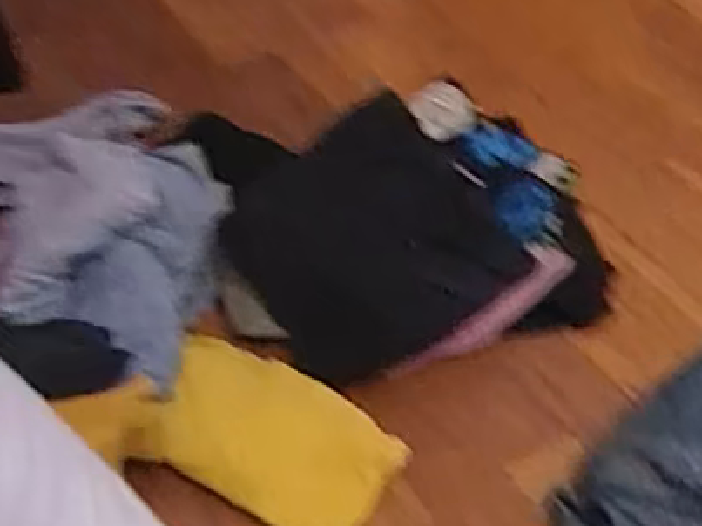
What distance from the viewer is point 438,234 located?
1.045 m

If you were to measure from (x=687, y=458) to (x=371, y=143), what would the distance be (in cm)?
45.9

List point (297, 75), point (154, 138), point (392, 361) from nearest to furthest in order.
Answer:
point (392, 361)
point (154, 138)
point (297, 75)

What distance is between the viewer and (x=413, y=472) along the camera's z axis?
3.144 ft

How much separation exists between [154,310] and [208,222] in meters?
0.114

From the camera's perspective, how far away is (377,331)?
1.024 m

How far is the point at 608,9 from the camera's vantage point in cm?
157.3

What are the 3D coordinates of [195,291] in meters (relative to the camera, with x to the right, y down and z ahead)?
(-0.164, 0.030, 1.037)

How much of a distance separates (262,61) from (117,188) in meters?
0.424

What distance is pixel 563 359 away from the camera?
104.4 cm

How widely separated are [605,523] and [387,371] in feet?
0.854

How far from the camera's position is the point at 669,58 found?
150.2 centimetres

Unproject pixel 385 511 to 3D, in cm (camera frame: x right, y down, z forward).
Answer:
(3.3, 23.8, 93.9)

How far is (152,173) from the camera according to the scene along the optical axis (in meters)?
1.087

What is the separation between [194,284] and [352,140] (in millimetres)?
236

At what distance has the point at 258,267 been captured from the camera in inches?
41.02

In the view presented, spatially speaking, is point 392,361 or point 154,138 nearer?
point 392,361

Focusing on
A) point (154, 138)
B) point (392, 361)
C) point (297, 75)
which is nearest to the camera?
point (392, 361)

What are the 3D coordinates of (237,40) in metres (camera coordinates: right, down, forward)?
(-0.167, -0.327, 1.440)

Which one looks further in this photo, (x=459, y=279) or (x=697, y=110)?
(x=697, y=110)

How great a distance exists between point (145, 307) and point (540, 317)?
0.431m

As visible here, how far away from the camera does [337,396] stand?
0.998 m
